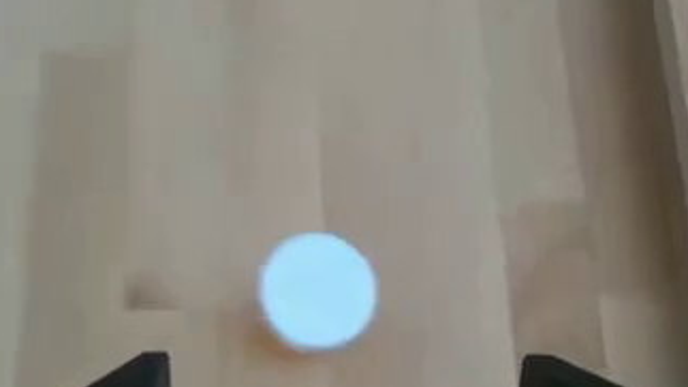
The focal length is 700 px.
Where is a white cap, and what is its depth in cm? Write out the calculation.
Location: (317, 281)
Edges: (259, 292), (377, 292)
Span in the image = 377 - 259 = 118 px
Real span ≈ 4.5 cm
Distance from the camera = focal length · real span / span in the image = 700 · 4.5 / 118 = 26.7 cm
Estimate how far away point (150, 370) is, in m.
0.10
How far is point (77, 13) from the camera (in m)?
0.35
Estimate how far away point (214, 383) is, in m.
0.32
